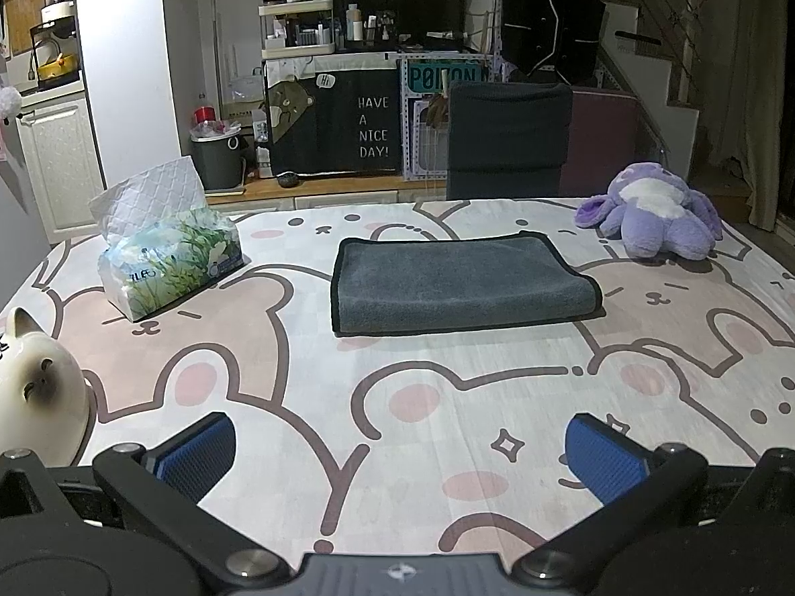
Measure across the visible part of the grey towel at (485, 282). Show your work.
True size ≈ 29.5 cm
Edge pixels: (331, 288), (591, 278)
Size in pixels = √((591 − 331)² + (288 − 278)²) = 260 px
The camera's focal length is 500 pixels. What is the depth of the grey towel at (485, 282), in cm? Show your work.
Depth = focal length × true size ÷ size in pixels = 500 × 29.5 ÷ 260 = 56.7 cm
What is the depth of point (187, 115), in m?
2.086
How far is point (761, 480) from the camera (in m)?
0.071
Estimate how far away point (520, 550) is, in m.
0.308
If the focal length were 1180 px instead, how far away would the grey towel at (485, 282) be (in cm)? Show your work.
Depth = focal length × true size ÷ size in pixels = 1180 × 29.5 ÷ 260 = 133.9 cm
